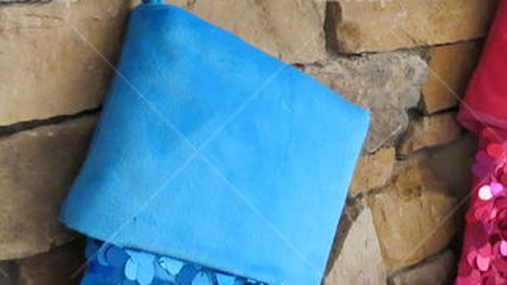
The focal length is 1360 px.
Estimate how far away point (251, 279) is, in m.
0.879
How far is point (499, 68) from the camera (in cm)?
109.1
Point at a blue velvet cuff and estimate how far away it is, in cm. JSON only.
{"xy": [216, 155], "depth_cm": 86.3}
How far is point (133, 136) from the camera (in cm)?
83.3
